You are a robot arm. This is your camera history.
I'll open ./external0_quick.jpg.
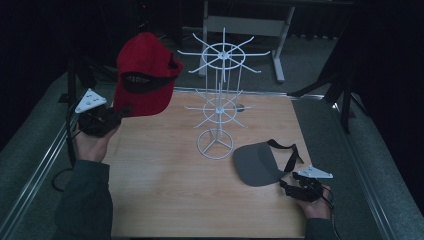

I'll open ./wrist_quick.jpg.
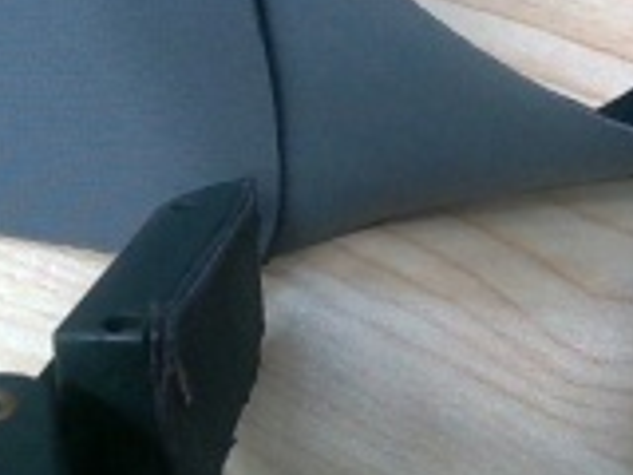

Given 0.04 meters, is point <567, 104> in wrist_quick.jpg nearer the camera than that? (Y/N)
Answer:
N
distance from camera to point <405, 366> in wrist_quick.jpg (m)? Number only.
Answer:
0.107
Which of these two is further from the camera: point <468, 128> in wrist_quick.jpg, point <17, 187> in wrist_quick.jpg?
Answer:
point <17, 187> in wrist_quick.jpg
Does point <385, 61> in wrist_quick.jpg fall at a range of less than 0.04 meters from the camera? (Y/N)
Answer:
N
